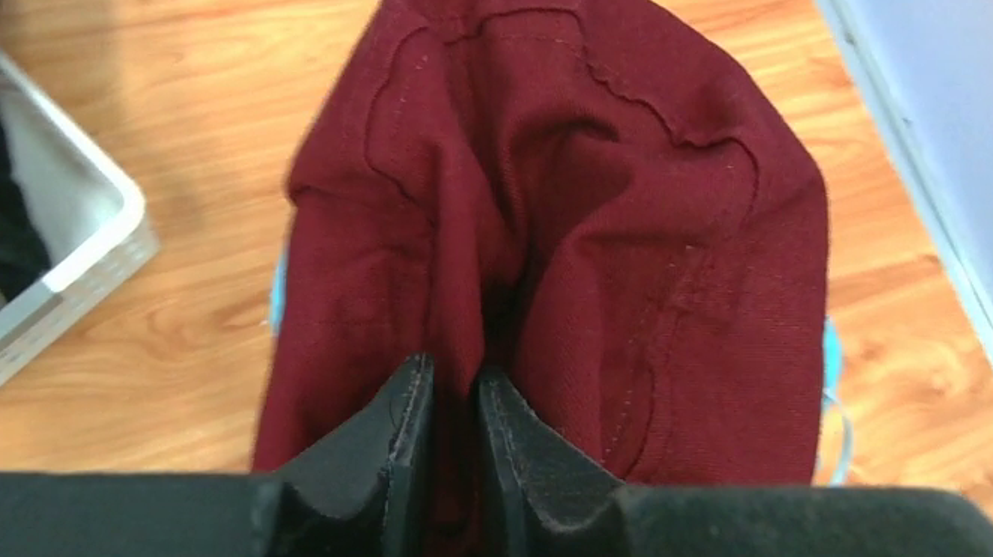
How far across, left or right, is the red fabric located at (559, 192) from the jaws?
2.3 cm to the right
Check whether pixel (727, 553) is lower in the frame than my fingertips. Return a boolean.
True
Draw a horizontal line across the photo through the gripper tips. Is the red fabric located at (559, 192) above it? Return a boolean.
True
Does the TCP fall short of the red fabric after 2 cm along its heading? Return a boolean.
True
